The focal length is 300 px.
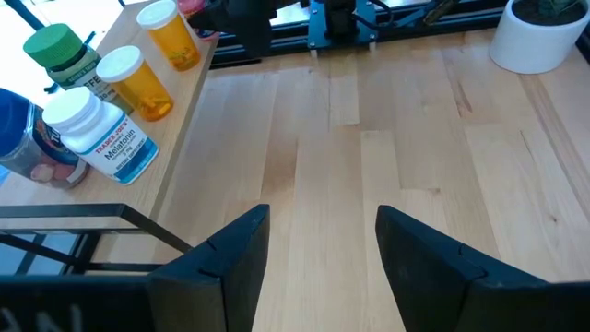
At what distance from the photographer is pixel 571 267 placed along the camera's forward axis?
0.982ft

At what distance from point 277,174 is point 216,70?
28.7cm

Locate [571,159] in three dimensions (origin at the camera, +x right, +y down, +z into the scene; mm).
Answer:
(331, -11, 357)

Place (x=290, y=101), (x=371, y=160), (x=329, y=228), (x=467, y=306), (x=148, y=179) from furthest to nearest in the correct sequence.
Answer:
(x=290, y=101)
(x=371, y=160)
(x=329, y=228)
(x=148, y=179)
(x=467, y=306)

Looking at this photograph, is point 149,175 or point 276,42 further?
point 276,42

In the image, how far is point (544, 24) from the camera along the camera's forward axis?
39.7 centimetres

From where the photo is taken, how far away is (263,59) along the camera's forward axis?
0.576 metres

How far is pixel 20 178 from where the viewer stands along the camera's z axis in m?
0.300

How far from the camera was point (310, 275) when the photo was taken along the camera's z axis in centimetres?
34.4

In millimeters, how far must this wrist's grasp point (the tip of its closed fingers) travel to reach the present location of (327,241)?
263

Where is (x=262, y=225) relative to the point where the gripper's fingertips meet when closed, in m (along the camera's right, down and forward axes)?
(-0.021, -0.002, -0.019)

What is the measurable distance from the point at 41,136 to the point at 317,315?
1.029 ft

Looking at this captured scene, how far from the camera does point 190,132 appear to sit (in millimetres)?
508

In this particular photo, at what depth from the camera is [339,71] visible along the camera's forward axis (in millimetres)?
516

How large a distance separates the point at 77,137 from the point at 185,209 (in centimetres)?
21.4

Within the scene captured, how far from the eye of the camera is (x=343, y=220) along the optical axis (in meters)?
0.372

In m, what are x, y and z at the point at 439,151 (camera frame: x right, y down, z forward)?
(0.189, -0.022, 0.397)

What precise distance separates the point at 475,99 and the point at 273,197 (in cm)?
32.4

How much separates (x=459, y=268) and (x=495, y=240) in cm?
32.8

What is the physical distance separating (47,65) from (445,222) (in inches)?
17.26

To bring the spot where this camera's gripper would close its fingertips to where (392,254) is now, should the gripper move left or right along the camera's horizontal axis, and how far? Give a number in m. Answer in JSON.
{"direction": "right", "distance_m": 0.019}

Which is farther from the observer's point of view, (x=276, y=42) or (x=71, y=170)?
(x=276, y=42)

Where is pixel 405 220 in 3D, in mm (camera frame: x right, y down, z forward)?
(32, 16, 88)

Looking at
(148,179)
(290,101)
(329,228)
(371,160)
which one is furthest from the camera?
(290,101)

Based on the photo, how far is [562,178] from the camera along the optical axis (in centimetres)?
34.7

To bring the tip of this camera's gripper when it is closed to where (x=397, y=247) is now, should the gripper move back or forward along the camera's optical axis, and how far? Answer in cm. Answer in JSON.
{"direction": "back", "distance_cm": 2.3}

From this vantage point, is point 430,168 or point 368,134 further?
point 368,134
